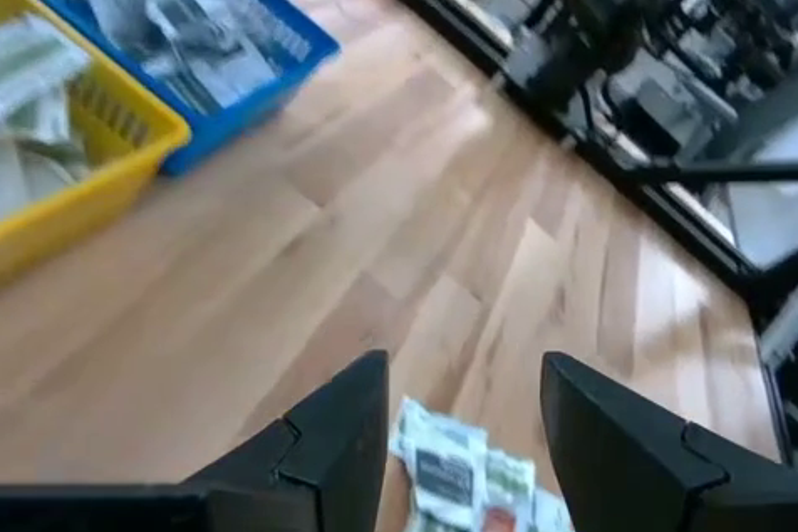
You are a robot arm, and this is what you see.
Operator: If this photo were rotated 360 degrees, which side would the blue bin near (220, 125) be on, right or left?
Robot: Left.
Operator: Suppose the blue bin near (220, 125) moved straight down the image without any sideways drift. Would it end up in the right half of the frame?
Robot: No.
